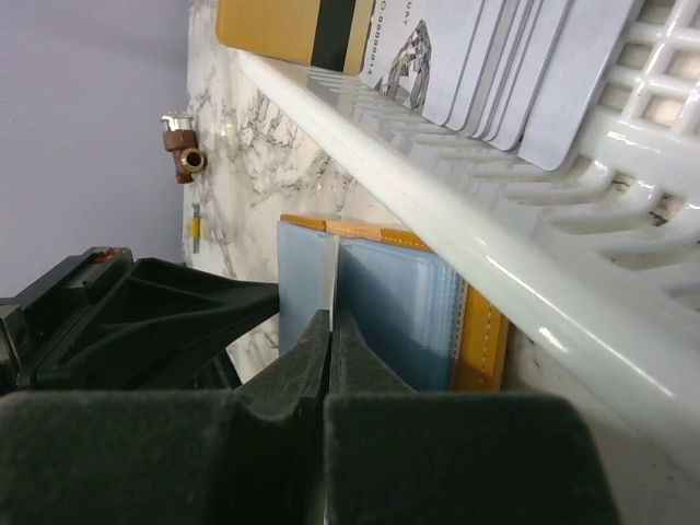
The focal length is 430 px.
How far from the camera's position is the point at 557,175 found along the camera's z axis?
0.088 m

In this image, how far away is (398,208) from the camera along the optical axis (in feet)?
0.256

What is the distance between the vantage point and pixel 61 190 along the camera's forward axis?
610 mm

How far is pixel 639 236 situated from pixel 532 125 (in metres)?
0.036

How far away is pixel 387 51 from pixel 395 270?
0.068m

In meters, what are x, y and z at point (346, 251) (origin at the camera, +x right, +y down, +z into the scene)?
(-0.002, -0.005, 0.156)

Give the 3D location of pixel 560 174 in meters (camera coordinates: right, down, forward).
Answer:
(0.043, -0.019, 0.088)

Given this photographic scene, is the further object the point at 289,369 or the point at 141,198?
the point at 141,198

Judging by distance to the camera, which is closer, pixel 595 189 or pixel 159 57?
pixel 595 189

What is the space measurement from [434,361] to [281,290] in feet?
0.402

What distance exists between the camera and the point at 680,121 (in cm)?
7.2

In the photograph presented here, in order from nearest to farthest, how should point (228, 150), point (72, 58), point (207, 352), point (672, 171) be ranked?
point (672, 171), point (207, 352), point (228, 150), point (72, 58)

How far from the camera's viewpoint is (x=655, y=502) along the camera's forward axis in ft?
0.258

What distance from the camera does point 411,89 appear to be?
0.397ft

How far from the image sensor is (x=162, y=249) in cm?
69.8

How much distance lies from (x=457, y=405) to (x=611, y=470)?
0.247 feet

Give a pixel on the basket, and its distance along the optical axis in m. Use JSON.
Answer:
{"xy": [525, 273], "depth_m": 0.057}

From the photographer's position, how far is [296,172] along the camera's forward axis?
23.4 cm

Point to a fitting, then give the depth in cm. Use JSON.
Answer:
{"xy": [184, 148], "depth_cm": 49.9}
